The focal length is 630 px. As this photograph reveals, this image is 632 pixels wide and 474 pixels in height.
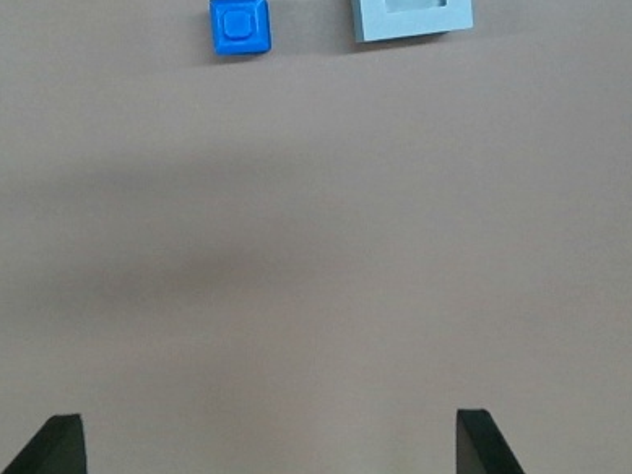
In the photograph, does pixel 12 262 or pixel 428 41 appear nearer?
pixel 428 41

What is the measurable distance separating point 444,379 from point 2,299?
18.18 inches

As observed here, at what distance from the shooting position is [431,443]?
694 mm

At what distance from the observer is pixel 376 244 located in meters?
0.628

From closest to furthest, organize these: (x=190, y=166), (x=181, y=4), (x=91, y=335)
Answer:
(x=181, y=4), (x=190, y=166), (x=91, y=335)

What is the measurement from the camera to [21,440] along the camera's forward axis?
0.681 metres

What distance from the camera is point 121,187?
607 mm

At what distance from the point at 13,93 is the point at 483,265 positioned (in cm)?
48.6

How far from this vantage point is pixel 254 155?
1.973 feet

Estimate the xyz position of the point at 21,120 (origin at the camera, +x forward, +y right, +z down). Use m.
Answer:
(0.586, -0.280, -0.111)

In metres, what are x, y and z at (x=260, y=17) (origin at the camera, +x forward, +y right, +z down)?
(0.506, -0.046, -0.182)

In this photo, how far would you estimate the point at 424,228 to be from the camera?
0.625 meters

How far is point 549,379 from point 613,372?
68mm

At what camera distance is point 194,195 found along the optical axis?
61.0 centimetres

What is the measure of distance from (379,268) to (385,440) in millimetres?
196

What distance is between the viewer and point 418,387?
673 mm

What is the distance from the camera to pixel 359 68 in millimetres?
581

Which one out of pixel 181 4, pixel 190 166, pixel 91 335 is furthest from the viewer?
pixel 91 335

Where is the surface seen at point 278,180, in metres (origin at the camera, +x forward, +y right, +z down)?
(0.609, -0.036, -0.055)

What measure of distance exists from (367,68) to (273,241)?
191 millimetres

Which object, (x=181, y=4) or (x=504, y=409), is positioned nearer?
(x=181, y=4)

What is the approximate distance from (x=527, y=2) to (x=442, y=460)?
484mm

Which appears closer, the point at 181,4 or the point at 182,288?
the point at 181,4
